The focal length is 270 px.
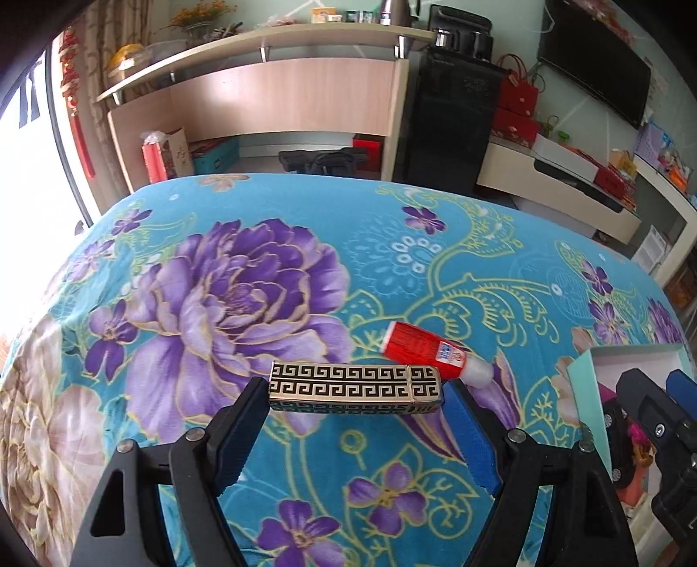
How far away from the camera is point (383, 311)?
189mm

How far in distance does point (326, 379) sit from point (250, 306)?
0.328 feet

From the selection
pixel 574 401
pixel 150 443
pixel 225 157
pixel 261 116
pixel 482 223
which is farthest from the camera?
pixel 225 157

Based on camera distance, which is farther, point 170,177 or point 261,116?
point 261,116

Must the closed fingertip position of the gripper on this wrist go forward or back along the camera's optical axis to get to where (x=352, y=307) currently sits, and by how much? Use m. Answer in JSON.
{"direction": "forward", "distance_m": 0.060}

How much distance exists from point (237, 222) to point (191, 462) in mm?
243

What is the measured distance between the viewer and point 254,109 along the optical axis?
3.275ft

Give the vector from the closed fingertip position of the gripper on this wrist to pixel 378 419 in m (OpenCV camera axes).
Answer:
(0.015, 0.030, 0.014)

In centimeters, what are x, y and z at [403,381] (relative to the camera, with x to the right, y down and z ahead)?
(2.2, 3.3, 11.5)

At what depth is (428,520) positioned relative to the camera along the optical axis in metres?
0.106

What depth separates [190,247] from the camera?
0.721 ft

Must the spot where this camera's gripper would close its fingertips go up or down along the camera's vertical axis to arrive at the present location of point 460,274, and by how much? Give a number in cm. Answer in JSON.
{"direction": "up", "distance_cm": 6.4}

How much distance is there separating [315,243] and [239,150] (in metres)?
1.583

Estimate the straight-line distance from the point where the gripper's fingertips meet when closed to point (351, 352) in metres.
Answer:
0.039

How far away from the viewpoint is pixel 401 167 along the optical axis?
1144mm

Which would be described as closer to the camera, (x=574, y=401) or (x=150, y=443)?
(x=150, y=443)

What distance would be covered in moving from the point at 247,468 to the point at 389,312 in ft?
0.450

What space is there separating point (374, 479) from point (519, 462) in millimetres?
91

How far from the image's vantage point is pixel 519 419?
0.145 metres

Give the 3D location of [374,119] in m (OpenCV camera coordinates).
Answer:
(0.098, -0.888, 1.034)

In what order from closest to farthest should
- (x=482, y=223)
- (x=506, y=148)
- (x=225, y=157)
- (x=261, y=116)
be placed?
1. (x=482, y=223)
2. (x=506, y=148)
3. (x=261, y=116)
4. (x=225, y=157)

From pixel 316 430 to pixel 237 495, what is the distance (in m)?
0.060

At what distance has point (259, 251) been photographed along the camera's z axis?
22.0 cm

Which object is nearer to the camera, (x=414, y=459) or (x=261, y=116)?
(x=414, y=459)

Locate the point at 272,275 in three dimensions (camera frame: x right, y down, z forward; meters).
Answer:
(-0.064, -0.026, 0.205)

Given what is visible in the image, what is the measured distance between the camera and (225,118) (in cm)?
102.7

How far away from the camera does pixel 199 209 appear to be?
261mm
